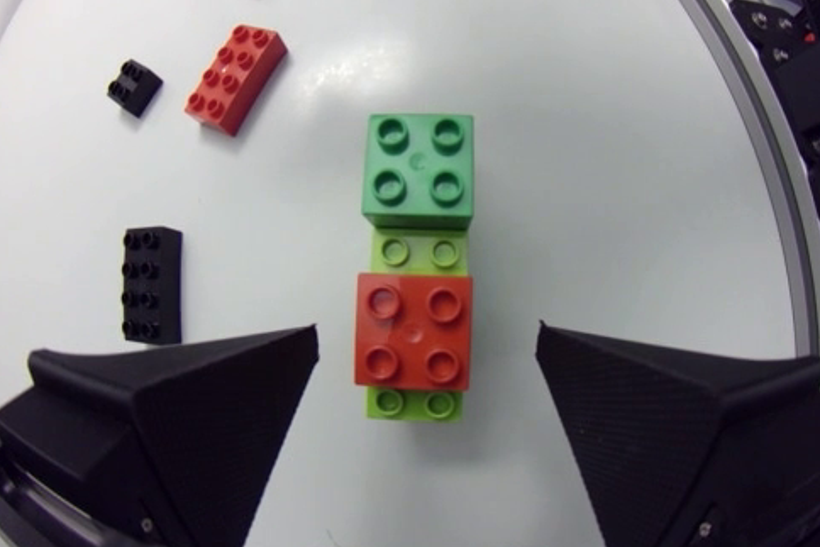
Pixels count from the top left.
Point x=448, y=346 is 7.6 cm above the work surface.
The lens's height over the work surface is 18.0 cm.
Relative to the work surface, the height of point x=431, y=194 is 7.9 cm.
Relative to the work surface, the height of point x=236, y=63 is 2.3 cm.
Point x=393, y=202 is 7.8 cm above the work surface.
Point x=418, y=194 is 7.7 cm above the work surface.
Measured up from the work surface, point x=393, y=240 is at 6.3 cm.
